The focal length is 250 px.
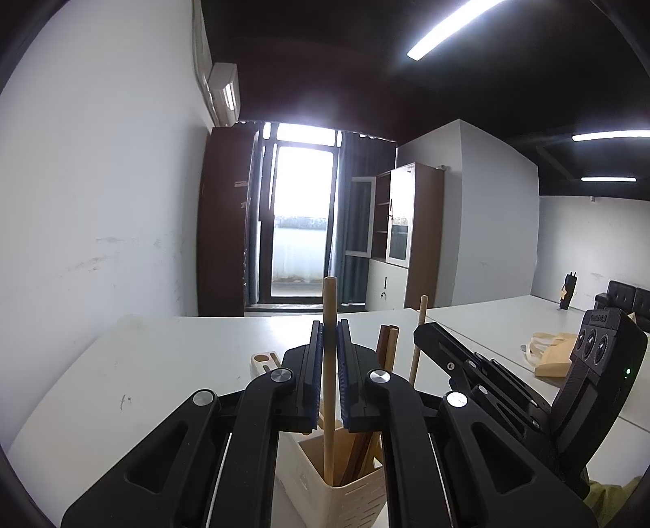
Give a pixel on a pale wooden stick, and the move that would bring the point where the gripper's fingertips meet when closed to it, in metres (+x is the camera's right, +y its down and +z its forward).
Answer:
[329,366], offset (0.001, 0.012, -0.017)

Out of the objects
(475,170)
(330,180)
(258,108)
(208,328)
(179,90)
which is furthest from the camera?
(330,180)

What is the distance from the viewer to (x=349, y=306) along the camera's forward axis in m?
3.258

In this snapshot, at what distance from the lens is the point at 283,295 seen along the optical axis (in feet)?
10.931

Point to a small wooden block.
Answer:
[264,362]

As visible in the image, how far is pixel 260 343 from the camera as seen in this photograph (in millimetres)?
634

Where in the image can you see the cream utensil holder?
(321,483)

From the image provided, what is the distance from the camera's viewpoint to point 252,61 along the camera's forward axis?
170.7cm

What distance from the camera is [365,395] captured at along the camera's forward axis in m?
0.074

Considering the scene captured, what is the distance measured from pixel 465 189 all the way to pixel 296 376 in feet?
8.300

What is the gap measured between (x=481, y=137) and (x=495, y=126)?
2.503ft

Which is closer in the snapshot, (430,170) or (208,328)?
(208,328)

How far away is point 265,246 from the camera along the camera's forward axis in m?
3.142

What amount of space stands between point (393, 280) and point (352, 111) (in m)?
2.097

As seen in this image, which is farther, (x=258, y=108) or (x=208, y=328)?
(x=258, y=108)

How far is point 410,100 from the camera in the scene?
7.661 ft

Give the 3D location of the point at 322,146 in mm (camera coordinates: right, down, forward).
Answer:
(-90, -1675, 3126)

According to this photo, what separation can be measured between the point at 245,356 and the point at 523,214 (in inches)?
130.50

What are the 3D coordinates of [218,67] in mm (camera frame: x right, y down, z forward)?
(-891, -1625, 1374)

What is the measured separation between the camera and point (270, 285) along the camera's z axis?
3.251 meters
